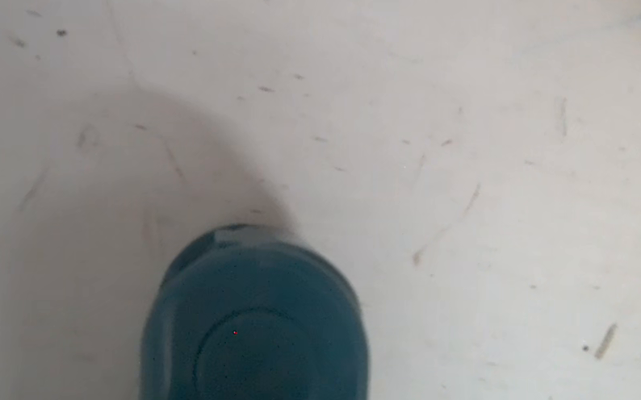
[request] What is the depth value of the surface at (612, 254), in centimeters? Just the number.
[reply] 12.7
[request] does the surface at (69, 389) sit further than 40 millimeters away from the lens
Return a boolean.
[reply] true
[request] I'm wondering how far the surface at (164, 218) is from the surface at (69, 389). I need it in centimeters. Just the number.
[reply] 3.1
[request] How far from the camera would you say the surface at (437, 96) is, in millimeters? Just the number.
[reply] 108
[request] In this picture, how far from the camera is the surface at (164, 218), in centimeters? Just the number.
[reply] 9.0
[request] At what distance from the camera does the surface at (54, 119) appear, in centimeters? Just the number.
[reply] 8.2
